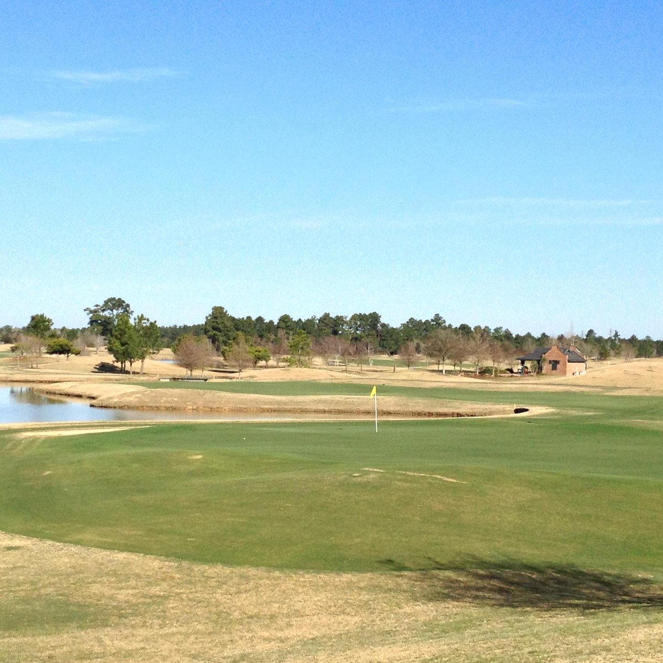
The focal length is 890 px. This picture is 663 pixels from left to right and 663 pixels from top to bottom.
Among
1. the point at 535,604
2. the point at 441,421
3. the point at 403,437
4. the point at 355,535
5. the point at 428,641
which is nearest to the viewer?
the point at 428,641

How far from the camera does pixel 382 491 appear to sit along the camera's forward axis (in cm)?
2534

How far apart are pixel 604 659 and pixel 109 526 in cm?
1476

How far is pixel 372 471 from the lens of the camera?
28203 millimetres

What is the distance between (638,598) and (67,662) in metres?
10.0

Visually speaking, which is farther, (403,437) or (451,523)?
(403,437)

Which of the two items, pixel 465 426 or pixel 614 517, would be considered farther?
pixel 465 426

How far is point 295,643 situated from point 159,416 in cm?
4950

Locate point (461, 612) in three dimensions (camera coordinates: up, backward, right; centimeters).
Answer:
(-477, -1515, 220)

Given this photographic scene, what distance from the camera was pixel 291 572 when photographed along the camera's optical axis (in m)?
18.1

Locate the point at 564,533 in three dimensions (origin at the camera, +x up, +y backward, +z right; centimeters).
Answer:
(-507, -2241, 585)

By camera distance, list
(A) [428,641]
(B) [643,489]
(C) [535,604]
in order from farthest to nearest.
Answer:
(B) [643,489] → (C) [535,604] → (A) [428,641]

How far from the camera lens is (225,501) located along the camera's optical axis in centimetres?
2494

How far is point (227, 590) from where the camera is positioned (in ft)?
54.7

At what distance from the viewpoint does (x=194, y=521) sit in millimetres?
22688

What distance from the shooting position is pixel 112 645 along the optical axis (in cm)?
1324

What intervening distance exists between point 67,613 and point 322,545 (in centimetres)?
688

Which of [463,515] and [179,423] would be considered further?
[179,423]

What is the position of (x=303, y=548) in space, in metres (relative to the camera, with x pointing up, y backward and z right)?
(-4.90, -20.20, -0.63)

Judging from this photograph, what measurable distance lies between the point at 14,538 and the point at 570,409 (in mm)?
50703

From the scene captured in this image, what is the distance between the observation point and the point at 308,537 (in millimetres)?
21188

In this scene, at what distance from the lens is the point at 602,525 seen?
2330cm

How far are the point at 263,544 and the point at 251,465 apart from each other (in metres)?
11.2
